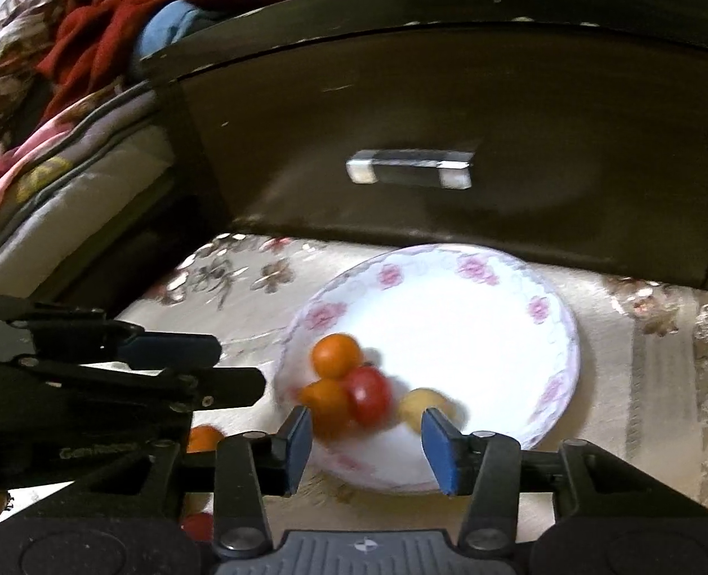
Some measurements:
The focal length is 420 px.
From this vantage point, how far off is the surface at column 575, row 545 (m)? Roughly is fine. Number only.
0.05
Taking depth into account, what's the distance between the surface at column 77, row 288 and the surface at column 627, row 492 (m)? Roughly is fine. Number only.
0.45
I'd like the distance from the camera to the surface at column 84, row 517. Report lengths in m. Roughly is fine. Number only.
0.05
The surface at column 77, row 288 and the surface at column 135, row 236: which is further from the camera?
surface at column 135, row 236
